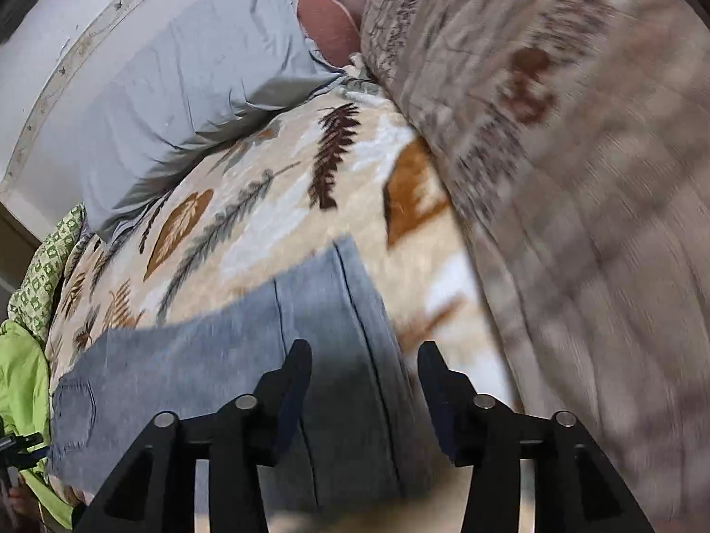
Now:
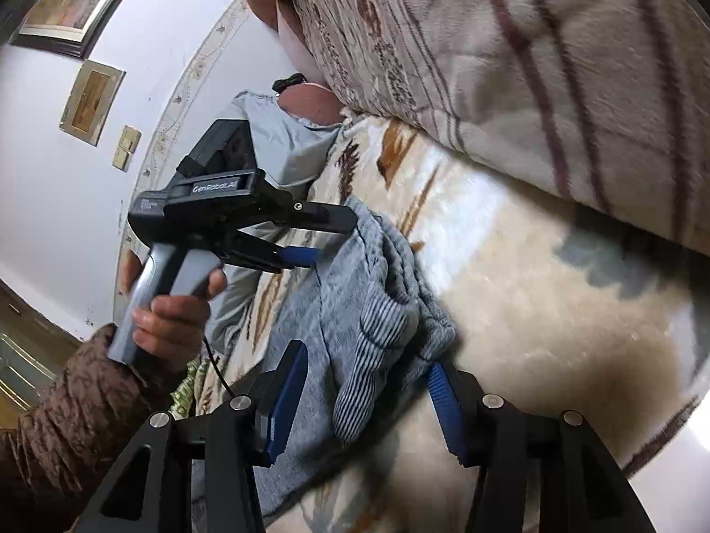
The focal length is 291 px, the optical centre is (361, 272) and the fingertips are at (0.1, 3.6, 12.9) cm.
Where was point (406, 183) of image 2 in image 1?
[416, 276]
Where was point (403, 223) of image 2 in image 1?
[402, 333]
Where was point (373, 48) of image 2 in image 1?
[486, 102]
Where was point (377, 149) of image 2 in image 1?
[385, 162]
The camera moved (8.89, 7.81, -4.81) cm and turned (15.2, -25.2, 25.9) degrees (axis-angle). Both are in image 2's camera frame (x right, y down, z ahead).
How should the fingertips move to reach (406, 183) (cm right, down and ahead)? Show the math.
Same point in image 1: (416, 276)
Lens distortion: small
Corrected for the turn = (416, 276) rotated by (-15.2, 25.2, -25.9) degrees = (586, 298)
Shift in x = 586 - 406 = 180 px
Pixels from centre = 586 - 361 = 225 px
Depth = (focal length * move right - pixels from centre * move ahead) / shift = (291 * 8.89 - 225 * (-4.81)) / 180 = (2586.99 - (-1082.25)) / 180 = 3669.24 / 180 = 20.4 cm
Right of the camera: about 3.3 cm
Down from the camera: about -6.5 cm
From the fingertips = (right, down, depth) - fingertips = (3.3, -6.5, 20.4) - (0.1, 3.6, 12.9) = (3.2, -10.1, 7.5) cm
Would closing now pinch that exact spot? no
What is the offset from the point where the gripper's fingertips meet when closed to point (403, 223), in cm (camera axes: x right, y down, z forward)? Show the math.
Same point in image 1: (402, 333)
Lens distortion: small
Corrected for the turn = (402, 333) rotated by (-15.2, 25.2, -25.9) degrees = (614, 374)
Shift in x = 614 - 403 = 211 px
Pixels from centre = 614 - 361 = 253 px
Depth = (focal length * move right - pixels from centre * move ahead) / shift = (291 * 8.89 - 253 * (-4.81)) / 211 = (2586.99 - (-1216.93)) / 211 = 3803.92 / 211 = 18.0 cm
Right of the camera = (x - centre x) * depth / focal length = (403 - 361) * 18.0 / 291 = 2.6 cm
Down from the camera = (y - centre y) * depth / focal length = (223 - 272) * 18.0 / 291 = -3.0 cm
From the fingertips = (right, down, depth) - fingertips = (2.6, -3.0, 18.0) - (0.1, 3.6, 12.9) = (2.5, -6.6, 5.1) cm
Would closing now pinch that exact spot? no
